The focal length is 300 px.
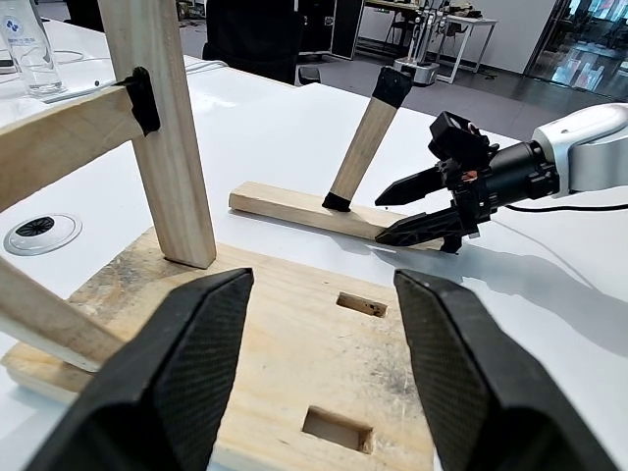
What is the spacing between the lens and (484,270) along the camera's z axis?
28.9 cm

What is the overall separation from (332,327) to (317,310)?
0.054ft

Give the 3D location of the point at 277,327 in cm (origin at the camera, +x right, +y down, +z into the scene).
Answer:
(-2.8, 4.6, 19.4)

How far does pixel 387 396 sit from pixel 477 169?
19.9 centimetres

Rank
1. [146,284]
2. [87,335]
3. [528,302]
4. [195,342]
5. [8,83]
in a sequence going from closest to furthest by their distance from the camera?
[195,342] < [87,335] < [146,284] < [528,302] < [8,83]

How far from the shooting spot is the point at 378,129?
10.39 inches

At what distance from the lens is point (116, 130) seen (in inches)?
6.04

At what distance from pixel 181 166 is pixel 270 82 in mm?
619

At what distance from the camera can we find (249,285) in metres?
0.095

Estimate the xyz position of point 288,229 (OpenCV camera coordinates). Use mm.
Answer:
(-33, -29, 307)

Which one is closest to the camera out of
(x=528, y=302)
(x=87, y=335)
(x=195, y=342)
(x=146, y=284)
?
(x=195, y=342)

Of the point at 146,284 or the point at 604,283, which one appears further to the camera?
the point at 604,283

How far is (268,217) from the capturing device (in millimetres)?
318

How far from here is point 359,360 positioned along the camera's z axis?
0.184 metres

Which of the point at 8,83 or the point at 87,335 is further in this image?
the point at 8,83

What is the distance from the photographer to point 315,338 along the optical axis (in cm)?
19.2

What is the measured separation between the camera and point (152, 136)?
0.578 feet

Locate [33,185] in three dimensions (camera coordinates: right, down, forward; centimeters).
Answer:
(-12.1, -3.0, 12.5)

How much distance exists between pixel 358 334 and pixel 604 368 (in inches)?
7.54

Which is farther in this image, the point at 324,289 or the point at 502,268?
the point at 502,268

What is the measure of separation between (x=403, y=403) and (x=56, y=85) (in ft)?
2.444

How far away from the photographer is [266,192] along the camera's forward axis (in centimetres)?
31.9
